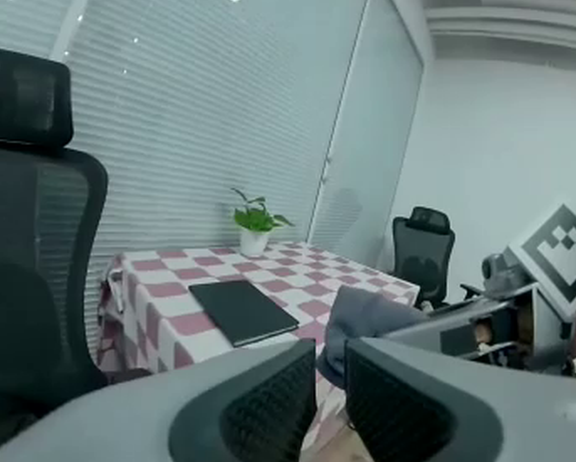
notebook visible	yes
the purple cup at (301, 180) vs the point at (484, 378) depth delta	not in frame
